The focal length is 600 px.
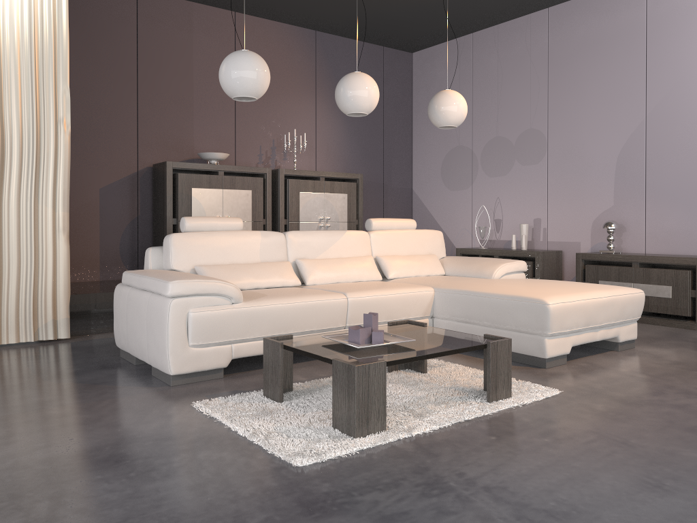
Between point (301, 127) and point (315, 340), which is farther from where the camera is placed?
point (301, 127)

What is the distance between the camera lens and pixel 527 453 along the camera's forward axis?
2112 mm

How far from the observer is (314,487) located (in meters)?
1.84

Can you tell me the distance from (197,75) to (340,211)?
201cm

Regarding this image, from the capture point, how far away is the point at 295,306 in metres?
3.35

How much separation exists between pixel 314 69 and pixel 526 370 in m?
4.54

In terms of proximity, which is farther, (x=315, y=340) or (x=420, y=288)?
(x=420, y=288)

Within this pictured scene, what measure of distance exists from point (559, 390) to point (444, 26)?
4811 millimetres

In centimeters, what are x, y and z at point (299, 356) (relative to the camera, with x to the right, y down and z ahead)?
(-30, 76, 368)

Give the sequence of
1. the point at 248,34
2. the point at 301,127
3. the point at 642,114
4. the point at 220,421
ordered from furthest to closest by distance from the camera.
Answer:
the point at 301,127, the point at 248,34, the point at 642,114, the point at 220,421

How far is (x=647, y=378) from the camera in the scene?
3.16 m

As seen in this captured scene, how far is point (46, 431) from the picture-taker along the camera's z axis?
2.34 m

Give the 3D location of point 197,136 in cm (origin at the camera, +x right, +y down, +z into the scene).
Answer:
(-150, -94, 597)

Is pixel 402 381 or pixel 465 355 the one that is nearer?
pixel 402 381

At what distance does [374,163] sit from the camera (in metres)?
7.33

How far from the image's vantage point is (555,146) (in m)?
6.03

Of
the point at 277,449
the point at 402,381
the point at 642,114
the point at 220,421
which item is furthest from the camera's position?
the point at 642,114

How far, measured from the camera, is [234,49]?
6207 millimetres

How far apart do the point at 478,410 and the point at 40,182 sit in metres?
3.25

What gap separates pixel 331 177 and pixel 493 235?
1.91 m

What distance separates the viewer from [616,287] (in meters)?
3.85

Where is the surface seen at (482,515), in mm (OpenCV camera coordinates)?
(371, 782, 1664)

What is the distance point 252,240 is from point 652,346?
273 cm
